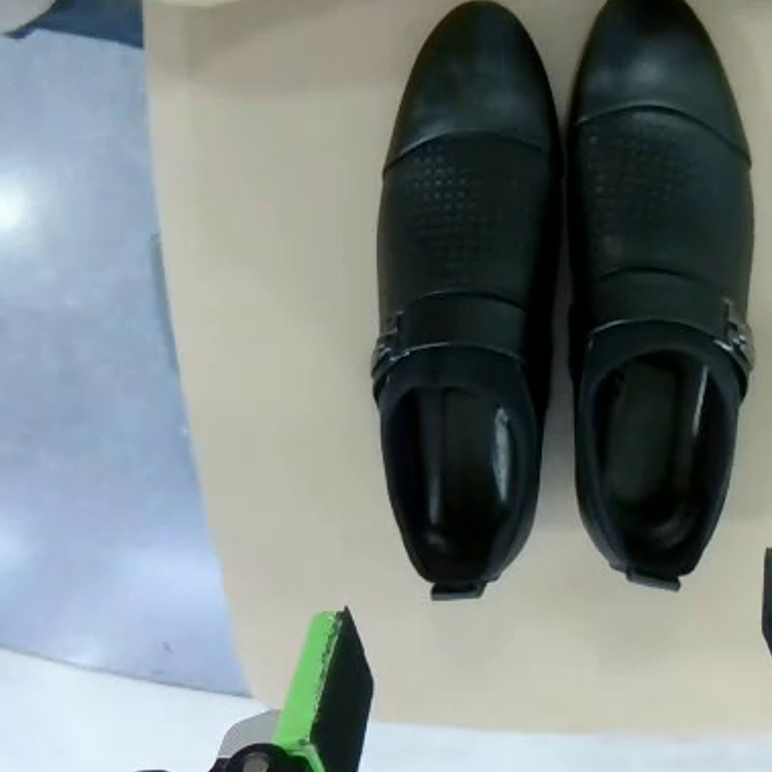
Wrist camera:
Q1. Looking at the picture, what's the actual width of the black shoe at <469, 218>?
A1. It measures about 7.7 centimetres.

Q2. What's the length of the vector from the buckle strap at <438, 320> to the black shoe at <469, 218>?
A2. Roughly 4.7 centimetres.

